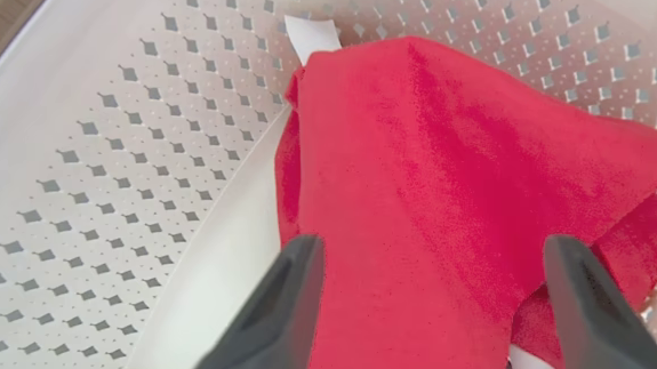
distance from camera to the spot at pixel (257, 129)?
14 inches

Work out how far the spot at pixel (225, 170) is from the camera's viewpoint.
14 inches

Out of the spot at pixel (97, 17) and the spot at pixel (157, 241), which one is the farther away?
the spot at pixel (157, 241)

When you look at this picture and think about how far things are from the camera, which would you say is nearer, the spot at pixel (377, 34) or the spot at pixel (233, 278)?
the spot at pixel (377, 34)

